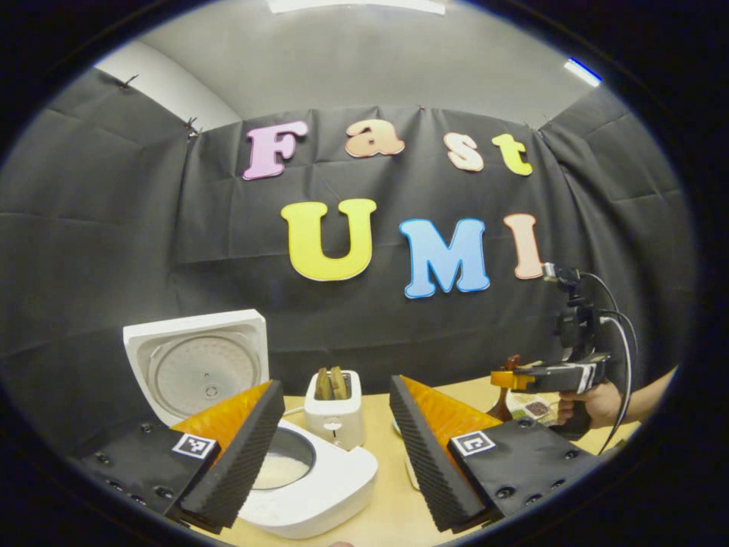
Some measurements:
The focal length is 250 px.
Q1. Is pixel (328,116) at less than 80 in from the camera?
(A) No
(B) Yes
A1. (B)

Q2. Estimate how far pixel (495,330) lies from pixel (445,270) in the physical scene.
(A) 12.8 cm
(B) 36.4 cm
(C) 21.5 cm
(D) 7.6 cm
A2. (B)

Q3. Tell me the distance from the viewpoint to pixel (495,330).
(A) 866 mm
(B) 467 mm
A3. (A)

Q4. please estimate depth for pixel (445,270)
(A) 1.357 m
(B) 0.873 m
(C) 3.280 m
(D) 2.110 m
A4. (B)

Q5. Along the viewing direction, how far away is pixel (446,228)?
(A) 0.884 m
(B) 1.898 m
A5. (A)

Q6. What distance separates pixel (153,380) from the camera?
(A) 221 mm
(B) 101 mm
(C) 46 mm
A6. (A)

